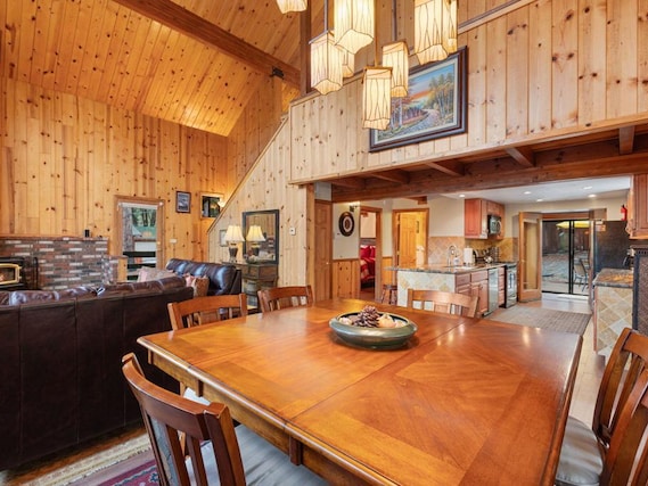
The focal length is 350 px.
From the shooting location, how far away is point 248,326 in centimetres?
177

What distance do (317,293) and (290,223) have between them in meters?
1.09

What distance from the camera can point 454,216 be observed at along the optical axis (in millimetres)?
6720

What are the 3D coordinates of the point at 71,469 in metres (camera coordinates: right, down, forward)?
(-1.39, 1.24, 1.88)

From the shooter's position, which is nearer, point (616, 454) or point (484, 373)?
point (616, 454)

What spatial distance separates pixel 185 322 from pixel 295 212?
3108 millimetres

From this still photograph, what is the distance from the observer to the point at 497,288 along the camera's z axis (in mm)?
6130

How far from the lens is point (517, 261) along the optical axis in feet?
24.0

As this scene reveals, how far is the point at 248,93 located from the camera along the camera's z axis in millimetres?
7631

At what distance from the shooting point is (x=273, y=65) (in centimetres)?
676

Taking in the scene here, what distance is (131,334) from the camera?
216cm

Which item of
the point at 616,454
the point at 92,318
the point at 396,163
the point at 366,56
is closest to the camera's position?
the point at 616,454

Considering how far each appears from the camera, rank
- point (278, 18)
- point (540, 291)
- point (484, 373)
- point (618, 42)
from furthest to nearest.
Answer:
point (540, 291) > point (278, 18) > point (618, 42) > point (484, 373)

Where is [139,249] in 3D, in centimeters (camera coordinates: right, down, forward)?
(-350, 13, 651)

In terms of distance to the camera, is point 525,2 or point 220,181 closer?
point 525,2

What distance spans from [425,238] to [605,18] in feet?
17.2

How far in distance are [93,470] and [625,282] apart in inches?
181

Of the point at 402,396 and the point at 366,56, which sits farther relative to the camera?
the point at 366,56

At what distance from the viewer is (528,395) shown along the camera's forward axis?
1.03 m

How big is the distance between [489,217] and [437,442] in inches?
264

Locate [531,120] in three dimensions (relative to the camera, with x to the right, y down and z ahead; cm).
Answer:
(167, -99, 282)

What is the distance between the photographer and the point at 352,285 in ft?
22.0

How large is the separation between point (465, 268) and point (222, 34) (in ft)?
17.9
